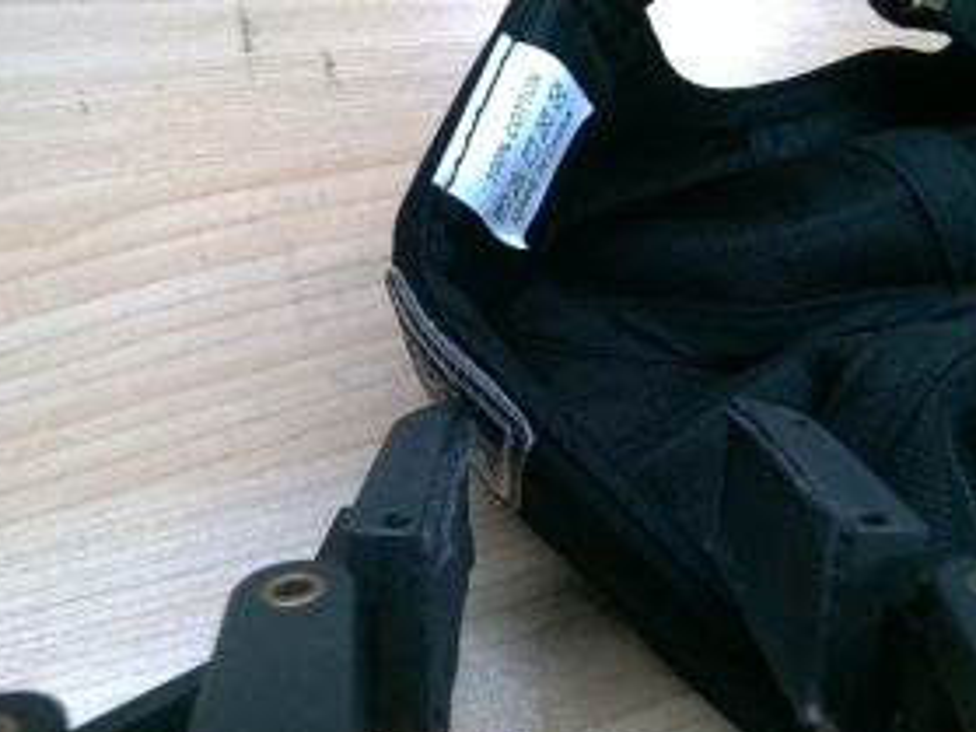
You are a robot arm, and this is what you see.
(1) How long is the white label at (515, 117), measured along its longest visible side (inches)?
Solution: 1.0 inches
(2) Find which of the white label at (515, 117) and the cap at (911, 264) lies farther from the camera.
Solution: The cap
